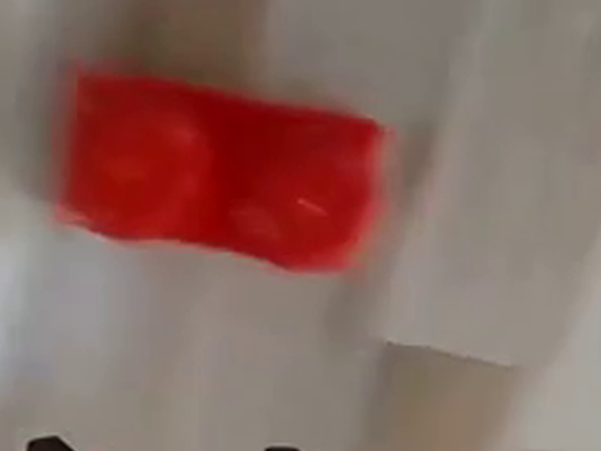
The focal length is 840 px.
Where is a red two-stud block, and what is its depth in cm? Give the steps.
Position in the image: (212, 168)
Edges: (68, 146), (378, 202)
Size in pixels = sqrt((378 - 68)^2 + (202 - 146)^2) = 315 px
True size ≈ 6.3 cm
Distance = focal length * true size / size in pixels = 840 * 6.3 / 315 = 16.8 cm
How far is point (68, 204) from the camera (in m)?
0.169
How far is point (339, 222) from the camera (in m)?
0.168
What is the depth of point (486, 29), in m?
0.173
